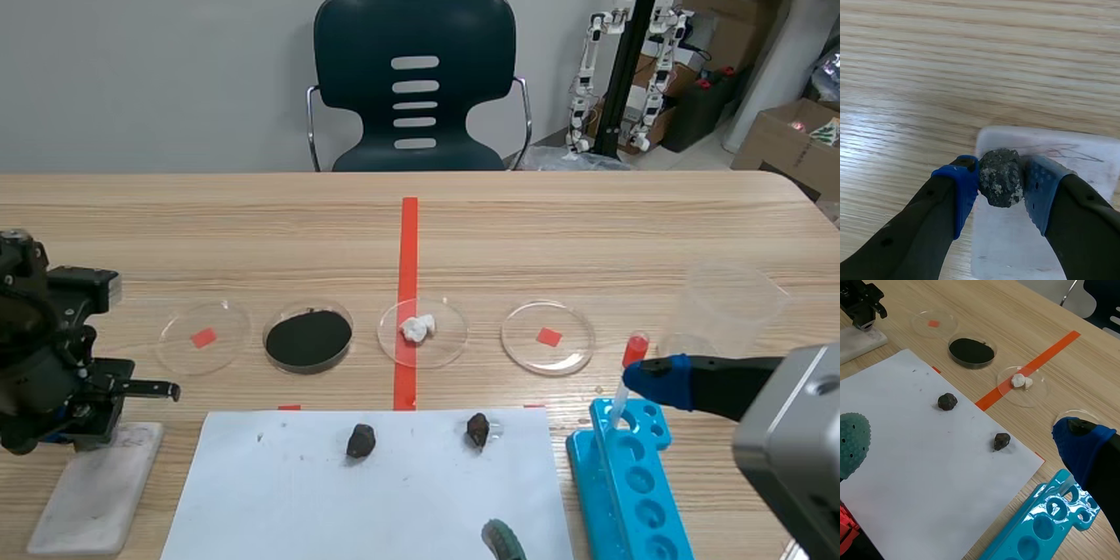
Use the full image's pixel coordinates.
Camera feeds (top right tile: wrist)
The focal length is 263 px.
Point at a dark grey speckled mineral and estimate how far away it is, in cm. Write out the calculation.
Pixel: (1000, 177)
Opposite edges: (979, 177), (1023, 177)
Apparent size = 1023 - 979 = 44 px
True size: about 2.2 cm
Depth = focal length * true size / apparent size = 263 * 2.2 / 44 = 13.2 cm
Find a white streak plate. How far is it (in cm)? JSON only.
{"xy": [1090, 166], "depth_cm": 11.8}
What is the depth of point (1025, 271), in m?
0.15
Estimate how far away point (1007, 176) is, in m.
0.13
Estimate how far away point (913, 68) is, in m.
0.12
